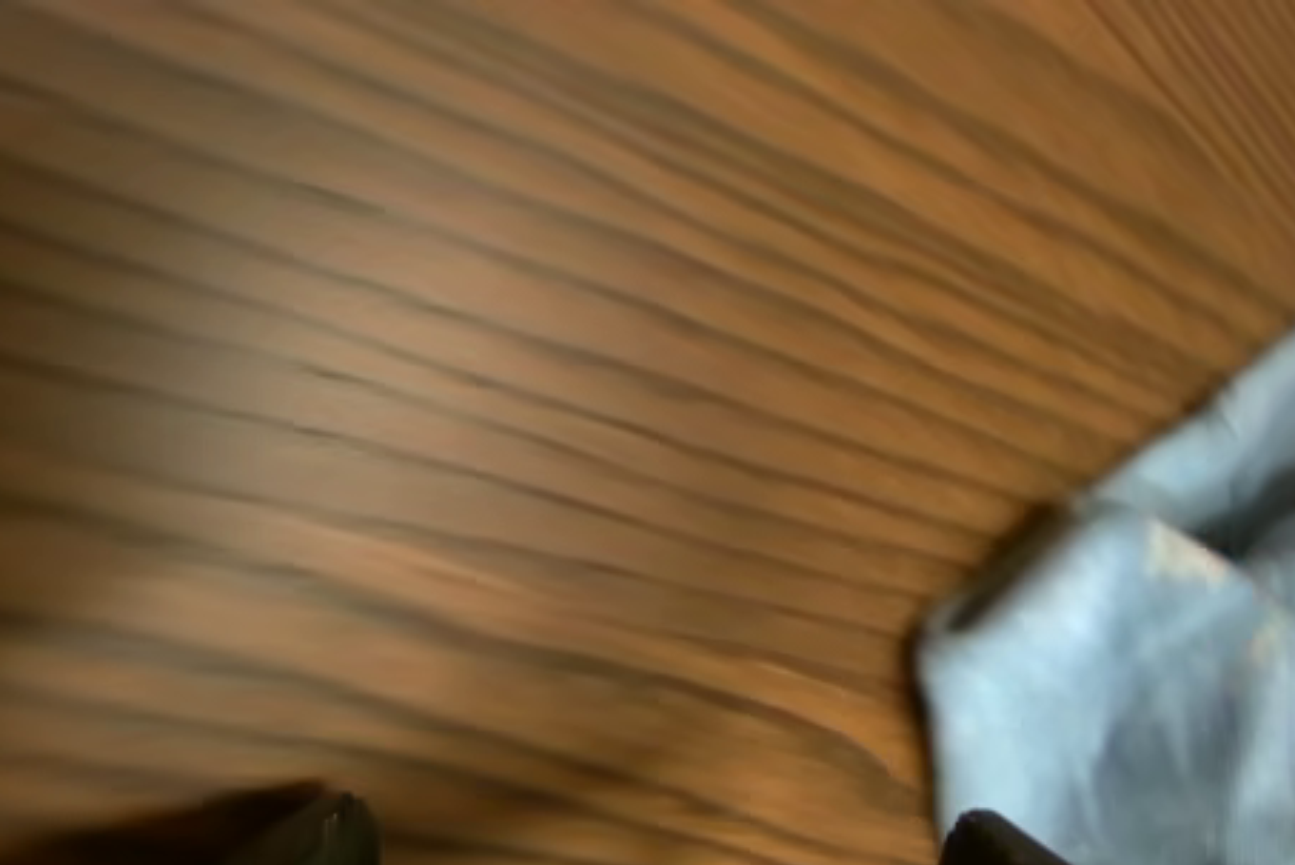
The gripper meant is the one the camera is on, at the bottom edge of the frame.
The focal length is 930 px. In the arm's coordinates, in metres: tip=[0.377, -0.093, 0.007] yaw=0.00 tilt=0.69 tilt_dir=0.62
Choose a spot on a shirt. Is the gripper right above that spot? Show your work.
Shirt: at (1259, 686)
Going straight down, the gripper lands at: (562, 783)
Error right in the picture ≈ 0.108 m
Error up in the picture ≈ 0.004 m
Picture right, in the arm's axes = (cos(yaw), sin(yaw)) = (cos(0.00), sin(0.00)) = (1.000, 0.000)
Picture up, in the arm's axes = (-sin(yaw), cos(yaw)) = (0.000, 1.000)
Move = error right * picture right + error up * picture up = 0.108 * (1.000, 0.000) + 0.004 * (0.000, 1.000) = (0.108, 0.004) m
Goal = tip + move = (0.377, -0.093) + (0.108, 0.004) = (0.485, -0.089) m
Distance to move = sqrt(0.108^2 + 0.004^2) = 0.108 m
Lined up (within 0.02 m)? 0.108 >= 0.02, so no
